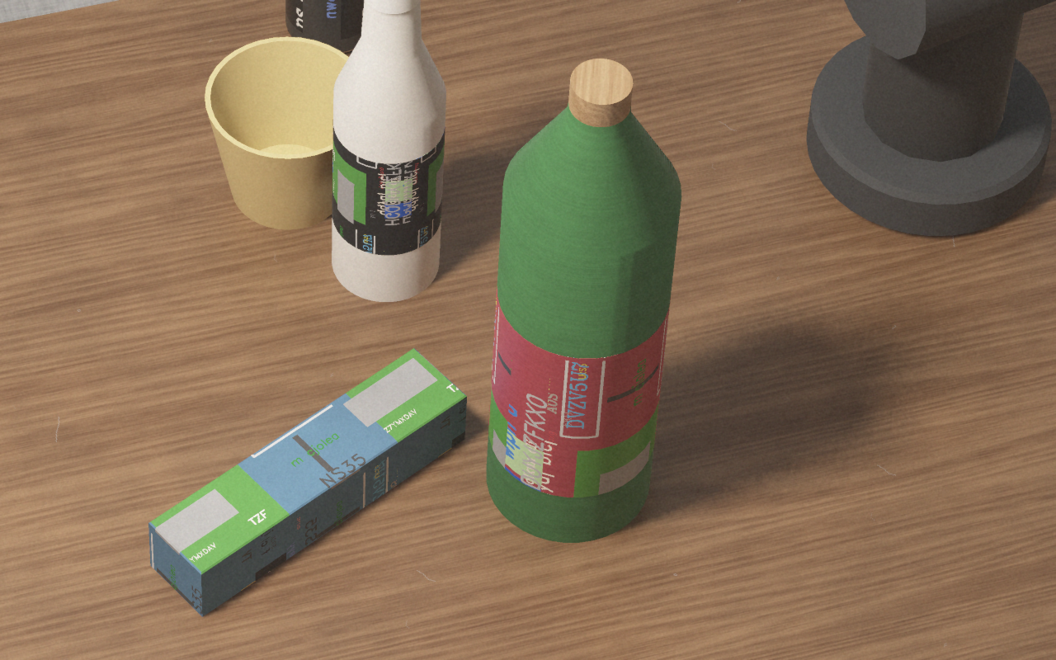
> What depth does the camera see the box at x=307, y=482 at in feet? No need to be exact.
7 ft
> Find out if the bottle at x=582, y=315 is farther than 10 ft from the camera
nope
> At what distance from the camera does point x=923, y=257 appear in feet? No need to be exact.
8 ft
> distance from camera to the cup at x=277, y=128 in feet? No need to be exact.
8 ft
